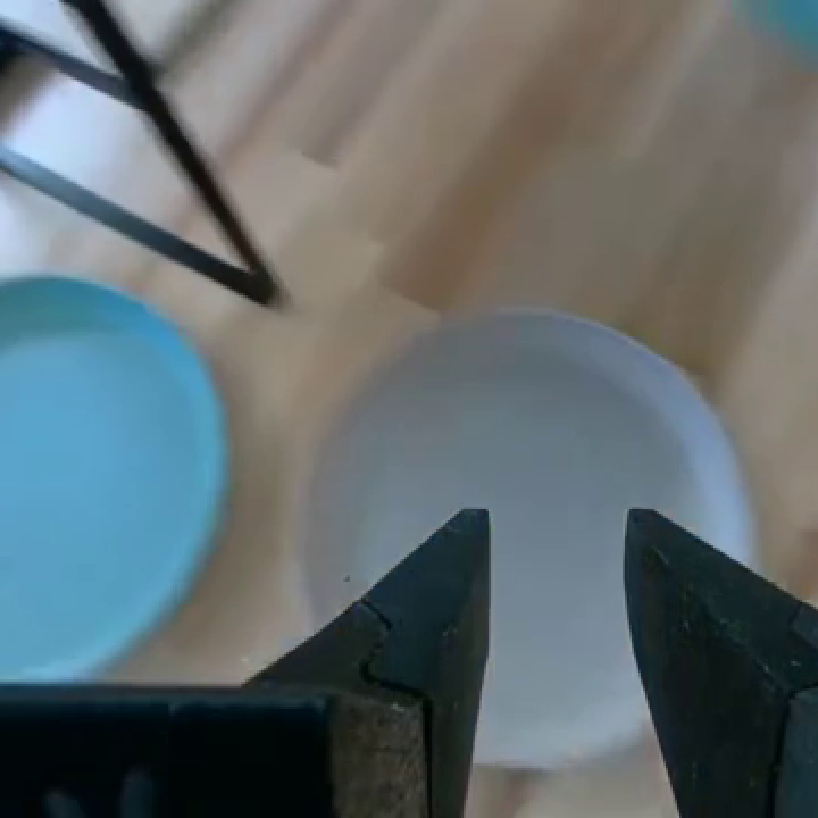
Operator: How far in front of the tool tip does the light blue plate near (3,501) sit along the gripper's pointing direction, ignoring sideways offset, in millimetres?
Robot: about 191 mm
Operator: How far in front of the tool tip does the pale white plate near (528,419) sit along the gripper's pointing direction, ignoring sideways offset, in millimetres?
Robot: about 219 mm
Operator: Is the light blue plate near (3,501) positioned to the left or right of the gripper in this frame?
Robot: left
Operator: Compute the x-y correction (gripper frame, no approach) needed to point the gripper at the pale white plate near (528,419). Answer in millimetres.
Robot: 2 mm right, then 61 mm down
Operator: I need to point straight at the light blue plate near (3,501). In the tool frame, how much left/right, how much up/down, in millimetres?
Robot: 229 mm left, then 89 mm down
